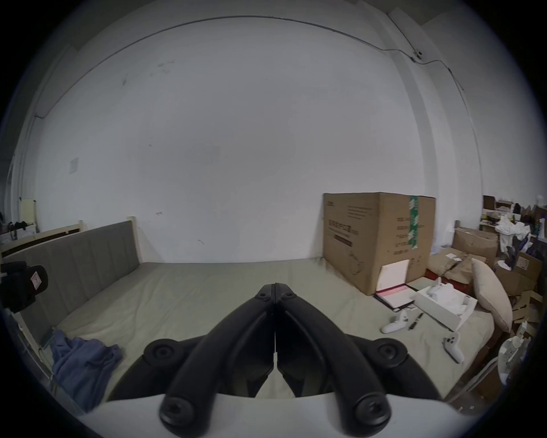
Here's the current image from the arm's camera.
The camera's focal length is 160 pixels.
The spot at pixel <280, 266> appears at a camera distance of 1.067 m.
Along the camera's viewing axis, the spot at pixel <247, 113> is 1.003 m out.
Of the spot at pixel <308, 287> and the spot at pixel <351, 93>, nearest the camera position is the spot at pixel <308, 287>.
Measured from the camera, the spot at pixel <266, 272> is 0.973 m away.
